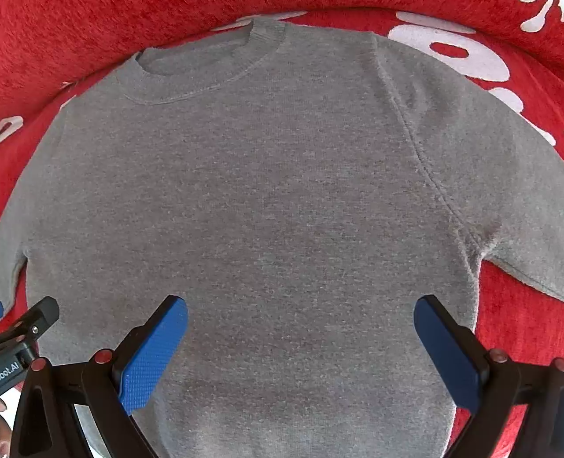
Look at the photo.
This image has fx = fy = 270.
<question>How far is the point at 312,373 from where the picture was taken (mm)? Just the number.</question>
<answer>155</answer>
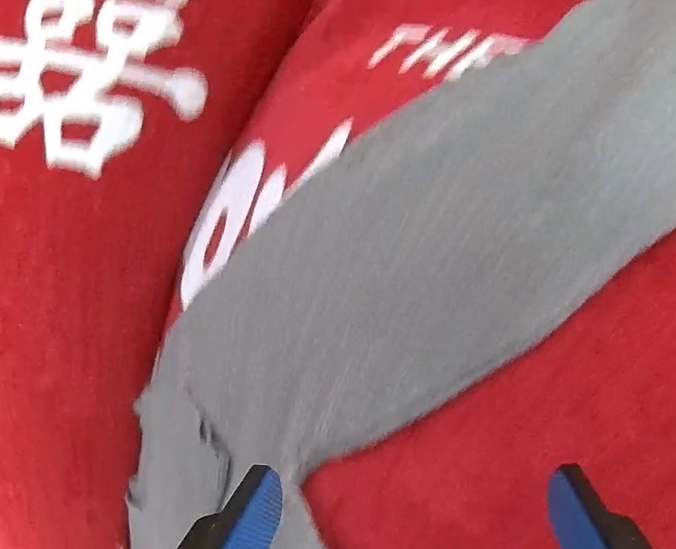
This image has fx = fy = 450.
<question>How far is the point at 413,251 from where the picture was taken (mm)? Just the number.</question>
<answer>177</answer>
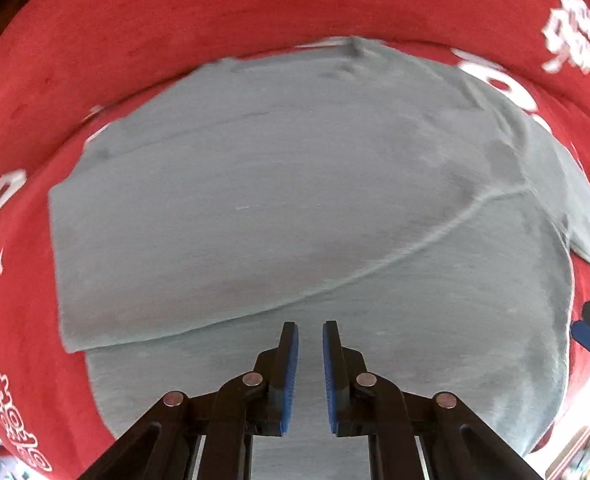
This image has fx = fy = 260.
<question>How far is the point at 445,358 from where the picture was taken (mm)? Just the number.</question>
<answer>148</answer>
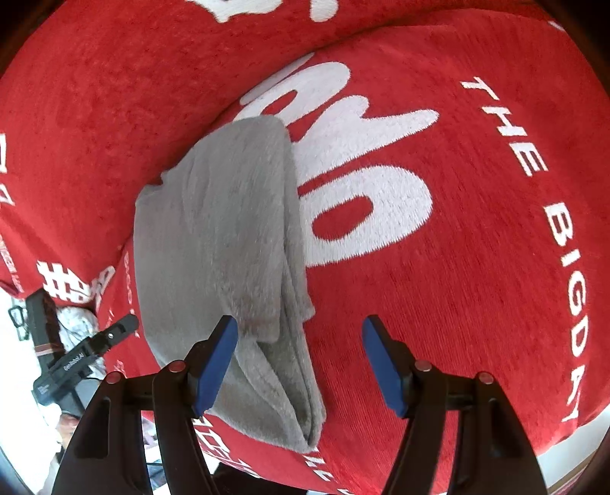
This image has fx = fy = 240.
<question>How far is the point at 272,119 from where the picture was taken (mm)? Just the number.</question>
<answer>157</answer>
